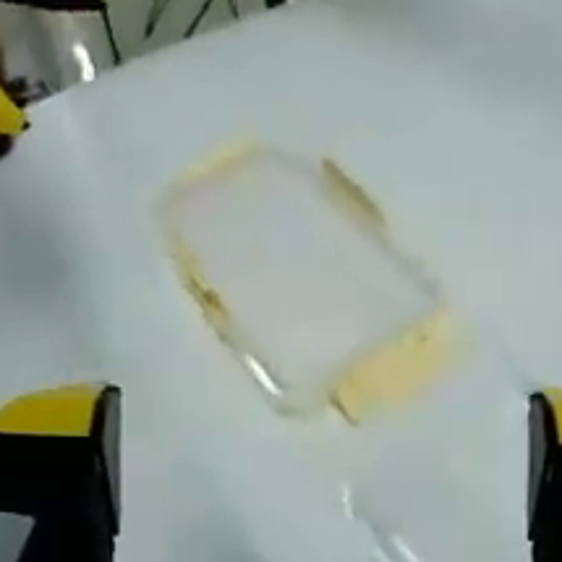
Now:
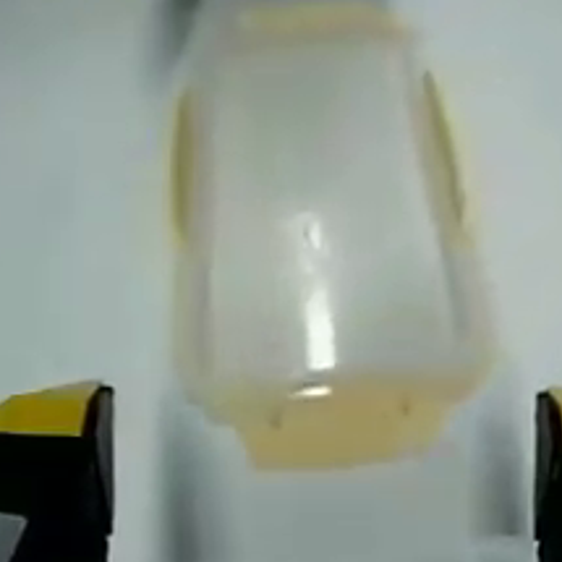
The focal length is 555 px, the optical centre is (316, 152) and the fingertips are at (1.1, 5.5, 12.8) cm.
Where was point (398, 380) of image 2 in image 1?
[411, 328]
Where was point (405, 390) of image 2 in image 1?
[419, 326]
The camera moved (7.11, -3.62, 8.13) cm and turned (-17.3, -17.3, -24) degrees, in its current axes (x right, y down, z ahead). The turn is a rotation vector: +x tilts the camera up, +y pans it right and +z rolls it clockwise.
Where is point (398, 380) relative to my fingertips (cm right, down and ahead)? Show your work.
In image 1: (411, 328)
Lens distortion: significant, but it mostly cancels in the depth
Without the rotation = (411, 328) rotated by (17.3, 17.3, 24) degrees = (533, 224)
Shift in y = 224 - 380 = -156 px
Pixels from centre = 224 - 152 = 72 px
Depth = (focal length × move down - pixels from centre × move ahead) / shift = (555 × (-3.62) - 72 × 8.13) / (-156) = (-2009.1 - 585.36) / (-156) = -2594.46 / (-156) = 16.6 cm
Right of the camera ≈ 2.6 cm
Down from the camera ≈ 7.4 cm
Offset = (right, down, depth) - fingertips = (2.6, 7.4, 16.6) - (1.1, 5.5, 12.8) = (1.5, 1.9, 3.8) cm
Would the fingertips close on that exact spot? no
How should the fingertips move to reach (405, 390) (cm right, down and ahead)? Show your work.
In image 1: (419, 326)
Lens distortion: significant, but it mostly cancels in the depth
Without the rotation = (419, 326) rotated by (17.3, 17.3, 24) degrees = (541, 227)
Shift in y = 227 - 390 = -163 px
Pixels from centre = 227 - 152 = 75 px
Depth = (focal length × move down - pixels from centre × move ahead) / shift = (555 × (-3.62) - 75 × 8.13) / (-163) = (-2009.1 - 609.75) / (-163) = -2618.85 / (-163) = 16.1 cm
Right of the camera ≈ 2.8 cm
Down from the camera ≈ 7.5 cm
Offset = (right, down, depth) - fingertips = (2.8, 7.5, 16.1) - (1.1, 5.5, 12.8) = (1.7, 2.0, 3.3) cm
Would the fingertips close on that exact spot? no
